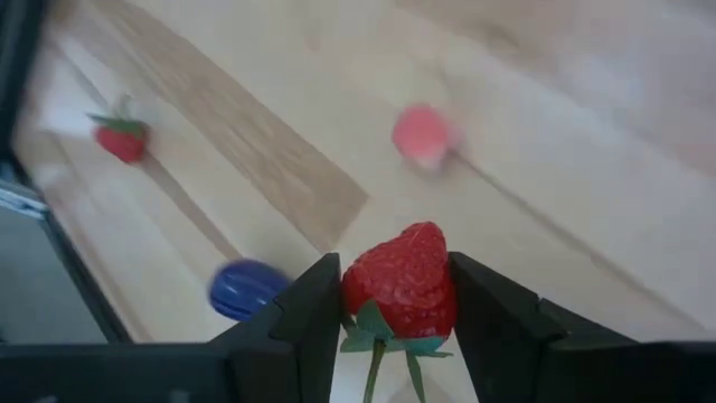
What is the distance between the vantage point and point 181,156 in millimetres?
268

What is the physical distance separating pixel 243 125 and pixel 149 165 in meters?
0.106

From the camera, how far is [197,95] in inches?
10.17

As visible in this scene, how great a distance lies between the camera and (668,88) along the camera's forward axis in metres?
0.134

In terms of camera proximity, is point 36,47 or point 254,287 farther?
point 36,47

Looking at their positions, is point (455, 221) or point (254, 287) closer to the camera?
point (455, 221)

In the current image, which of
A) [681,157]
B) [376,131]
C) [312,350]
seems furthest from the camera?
[376,131]

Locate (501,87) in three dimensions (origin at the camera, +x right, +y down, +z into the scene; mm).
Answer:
(64, -52, 162)

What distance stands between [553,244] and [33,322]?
0.498 meters

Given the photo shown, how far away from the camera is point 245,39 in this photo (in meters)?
0.236

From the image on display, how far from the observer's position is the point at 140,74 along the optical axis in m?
0.291

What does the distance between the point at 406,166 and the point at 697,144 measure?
11.2 centimetres

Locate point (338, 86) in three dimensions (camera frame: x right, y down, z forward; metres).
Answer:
(-0.012, -0.065, 0.202)

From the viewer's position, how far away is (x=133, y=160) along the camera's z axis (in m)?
0.285

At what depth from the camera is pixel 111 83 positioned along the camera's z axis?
0.311 meters

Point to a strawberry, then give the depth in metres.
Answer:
(401, 281), 0.090 metres

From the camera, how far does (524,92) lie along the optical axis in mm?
158

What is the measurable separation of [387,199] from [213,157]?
13.5cm
